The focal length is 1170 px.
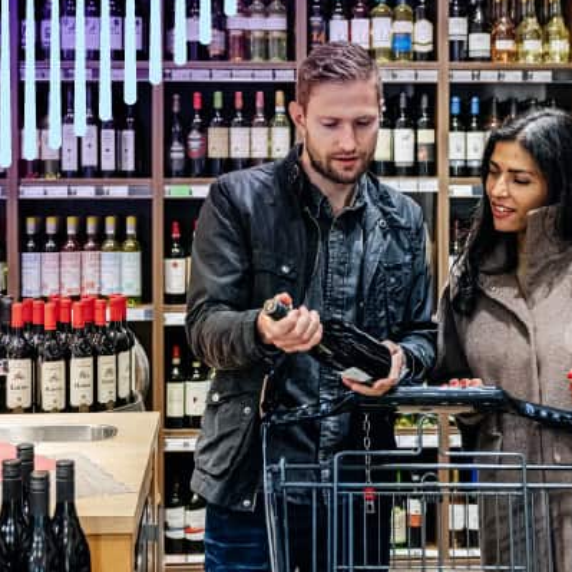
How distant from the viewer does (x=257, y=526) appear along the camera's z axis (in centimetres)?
234

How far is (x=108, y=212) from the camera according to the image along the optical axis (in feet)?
16.0

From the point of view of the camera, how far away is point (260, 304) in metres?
2.37

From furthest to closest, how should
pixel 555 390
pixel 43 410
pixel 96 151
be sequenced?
pixel 96 151 → pixel 43 410 → pixel 555 390

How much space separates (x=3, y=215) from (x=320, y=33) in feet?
4.98

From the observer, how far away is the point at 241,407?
91.0 inches

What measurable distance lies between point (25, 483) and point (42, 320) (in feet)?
4.66

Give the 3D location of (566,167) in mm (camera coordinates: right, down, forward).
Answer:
(559, -237, 2339)

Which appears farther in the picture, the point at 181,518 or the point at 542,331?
the point at 181,518

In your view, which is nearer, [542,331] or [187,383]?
[542,331]

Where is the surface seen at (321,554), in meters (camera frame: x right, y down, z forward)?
(0.07, 0.54, 2.38)

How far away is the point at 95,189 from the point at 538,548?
109 inches

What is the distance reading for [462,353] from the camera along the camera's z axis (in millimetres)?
2459

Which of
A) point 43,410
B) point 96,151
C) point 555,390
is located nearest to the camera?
point 555,390

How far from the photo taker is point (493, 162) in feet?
7.82

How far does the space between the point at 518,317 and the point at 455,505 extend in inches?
91.8

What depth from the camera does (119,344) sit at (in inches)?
134

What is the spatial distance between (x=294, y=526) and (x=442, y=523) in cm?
81

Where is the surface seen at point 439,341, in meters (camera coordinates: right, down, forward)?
(0.32, 0.12, 2.47)

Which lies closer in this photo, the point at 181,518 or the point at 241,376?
the point at 241,376

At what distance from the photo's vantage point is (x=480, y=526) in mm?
2184

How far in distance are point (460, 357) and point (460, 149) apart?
2374mm

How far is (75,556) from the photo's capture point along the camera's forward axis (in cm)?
187
